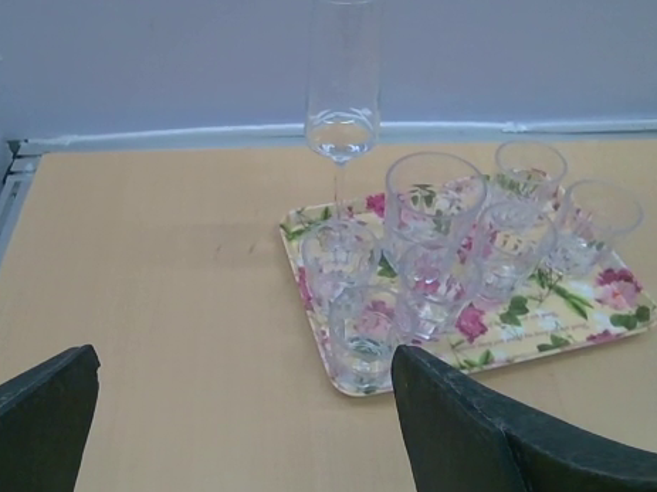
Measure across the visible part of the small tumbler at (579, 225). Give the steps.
Real size ≈ 6.3 cm
Edge pixels: (557, 217), (619, 240)
Size in pixels = √((619 - 557)² + (240 - 217)²) = 66 px
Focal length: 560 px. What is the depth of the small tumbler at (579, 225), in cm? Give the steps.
Depth = focal length × real size / size in pixels = 560 × 6.3 / 66 = 53.5 cm
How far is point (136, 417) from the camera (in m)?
0.447
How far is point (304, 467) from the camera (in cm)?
41.8
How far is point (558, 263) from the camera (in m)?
0.520
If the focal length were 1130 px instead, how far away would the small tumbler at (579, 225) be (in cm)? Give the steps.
Depth = focal length × real size / size in pixels = 1130 × 6.3 / 66 = 107.9 cm
